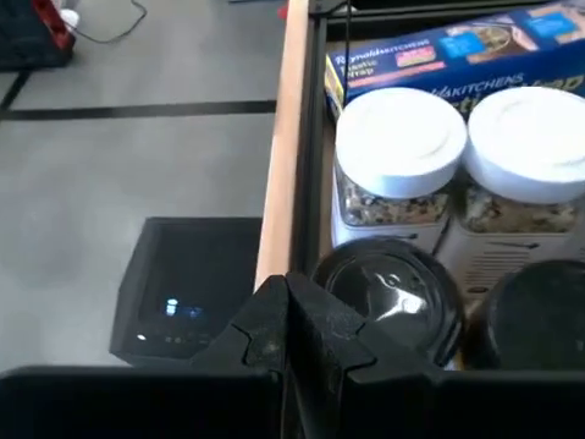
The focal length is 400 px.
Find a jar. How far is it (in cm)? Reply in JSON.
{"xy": [401, 135], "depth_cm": 13.6}
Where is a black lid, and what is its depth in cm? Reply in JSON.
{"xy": [387, 279], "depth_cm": 11.5}
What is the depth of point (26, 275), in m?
1.291
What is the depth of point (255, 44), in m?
1.787
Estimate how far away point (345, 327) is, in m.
0.072
